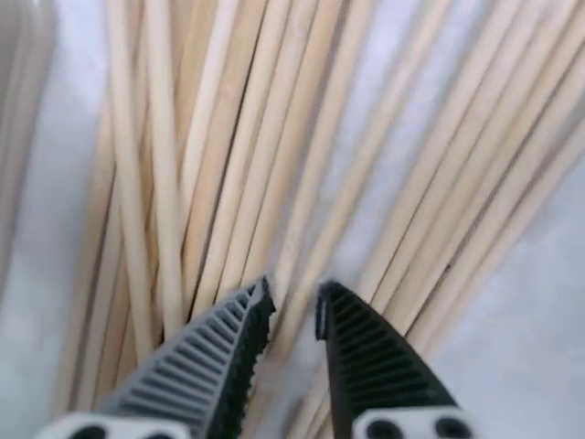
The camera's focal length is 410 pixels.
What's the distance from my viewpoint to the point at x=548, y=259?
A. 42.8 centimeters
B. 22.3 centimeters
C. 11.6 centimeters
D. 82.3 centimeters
C
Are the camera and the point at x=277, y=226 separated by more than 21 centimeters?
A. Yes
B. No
B
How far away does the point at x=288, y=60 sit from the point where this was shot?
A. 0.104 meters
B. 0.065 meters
A
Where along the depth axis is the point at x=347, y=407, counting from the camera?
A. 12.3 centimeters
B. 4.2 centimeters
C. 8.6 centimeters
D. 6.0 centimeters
C
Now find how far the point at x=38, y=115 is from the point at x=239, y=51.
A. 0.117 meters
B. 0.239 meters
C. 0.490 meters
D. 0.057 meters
D
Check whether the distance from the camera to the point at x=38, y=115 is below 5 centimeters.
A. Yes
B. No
B
